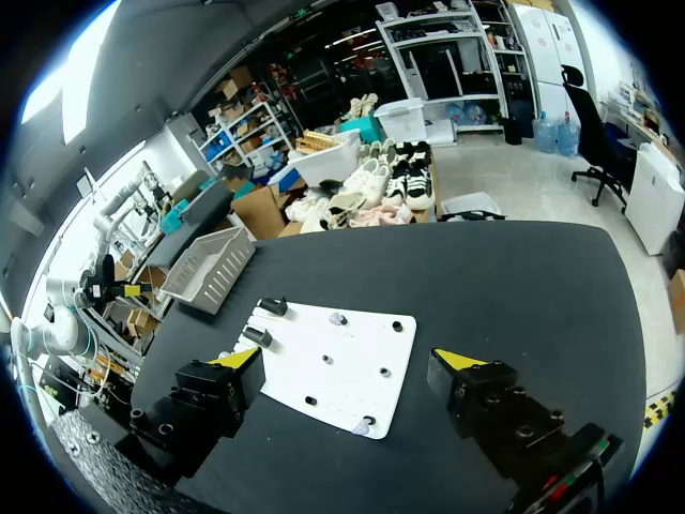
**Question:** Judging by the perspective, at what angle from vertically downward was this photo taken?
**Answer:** About 51 deg.

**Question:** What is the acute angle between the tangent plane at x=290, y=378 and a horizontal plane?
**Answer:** About 2 deg.

